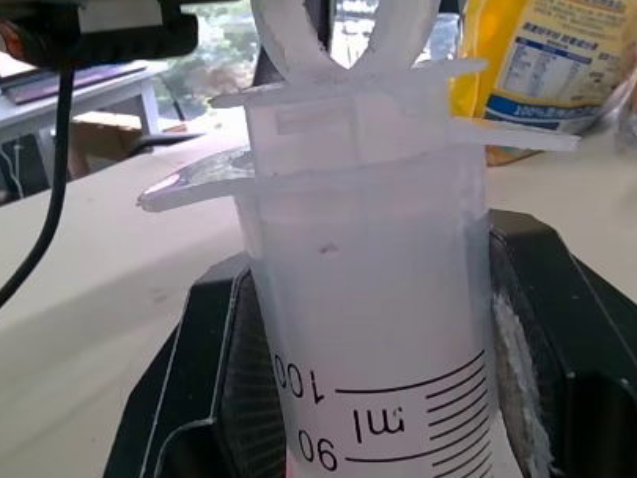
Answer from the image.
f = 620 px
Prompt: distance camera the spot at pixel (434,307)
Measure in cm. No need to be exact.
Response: Looks like 8 centimetres.

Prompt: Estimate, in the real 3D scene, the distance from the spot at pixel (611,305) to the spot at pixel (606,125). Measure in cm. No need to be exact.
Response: Best guess: 52 centimetres.

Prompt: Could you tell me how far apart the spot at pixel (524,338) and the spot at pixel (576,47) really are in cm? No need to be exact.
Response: Roughly 43 centimetres in a straight line.

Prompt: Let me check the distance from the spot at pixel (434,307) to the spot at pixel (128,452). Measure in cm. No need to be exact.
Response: Straight line: 4 centimetres.

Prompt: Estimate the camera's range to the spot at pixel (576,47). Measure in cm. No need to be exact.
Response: Looks like 44 centimetres.

